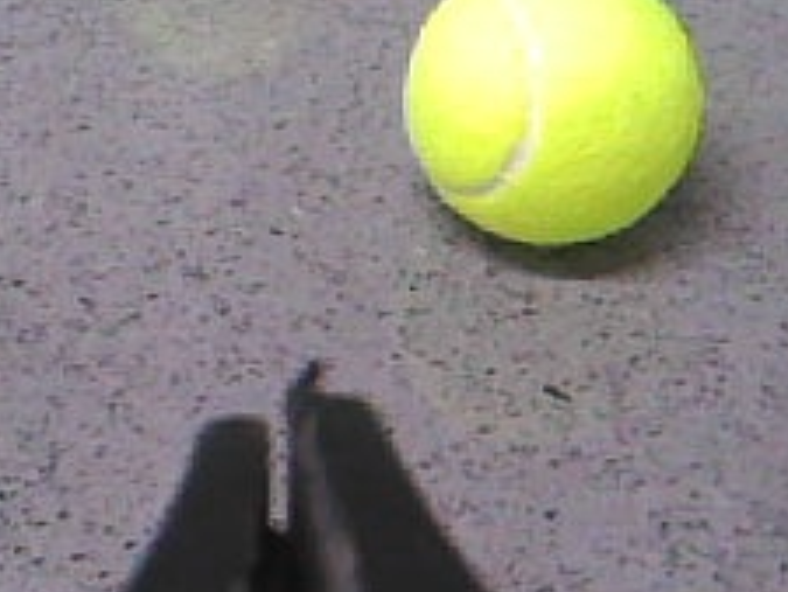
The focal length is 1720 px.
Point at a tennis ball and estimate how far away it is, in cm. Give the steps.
Position in the image: (555, 96)
Edge pixels: (408, 99), (702, 99)
Apparent size = 702 - 408 = 294 px
Real size ≈ 6.5 cm
Depth = focal length * real size / apparent size = 1720 * 6.5 / 294 = 38.0 cm
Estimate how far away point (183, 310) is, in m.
0.38
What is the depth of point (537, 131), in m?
0.37
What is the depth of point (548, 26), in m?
0.37
